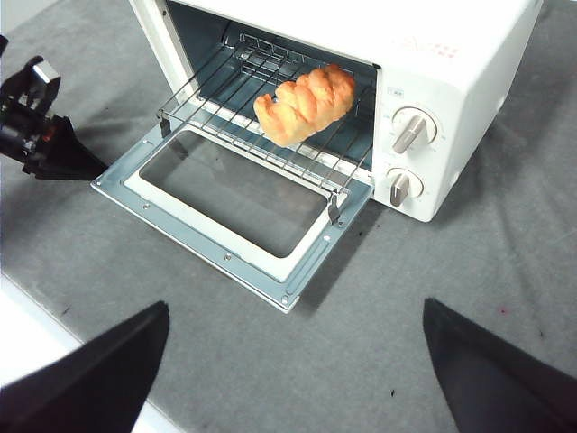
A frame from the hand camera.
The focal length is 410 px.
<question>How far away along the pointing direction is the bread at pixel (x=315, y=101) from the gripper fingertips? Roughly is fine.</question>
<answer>12 inches</answer>
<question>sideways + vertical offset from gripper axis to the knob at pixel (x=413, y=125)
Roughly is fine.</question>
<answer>3 inches right / 1 inch up</answer>
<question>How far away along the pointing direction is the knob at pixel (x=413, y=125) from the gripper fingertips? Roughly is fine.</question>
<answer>8 inches</answer>
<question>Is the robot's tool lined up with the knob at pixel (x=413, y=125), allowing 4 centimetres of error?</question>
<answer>no</answer>
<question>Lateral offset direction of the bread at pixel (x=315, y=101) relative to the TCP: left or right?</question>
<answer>right</answer>
